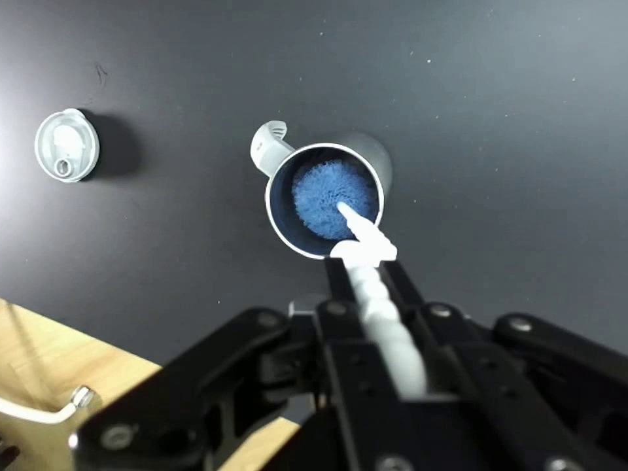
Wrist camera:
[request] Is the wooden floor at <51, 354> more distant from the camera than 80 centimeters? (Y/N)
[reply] Y
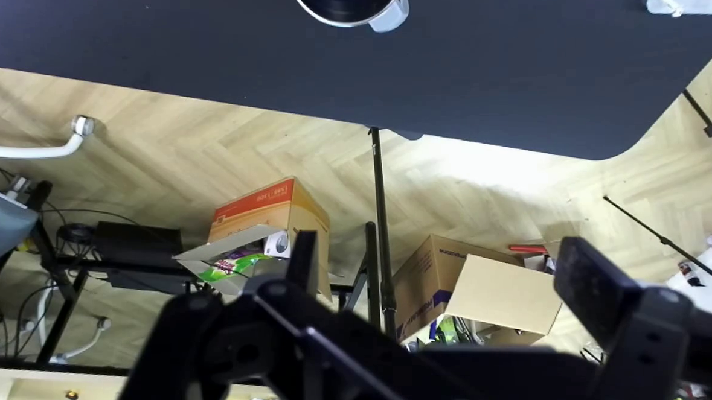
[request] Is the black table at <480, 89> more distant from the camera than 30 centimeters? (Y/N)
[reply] Y
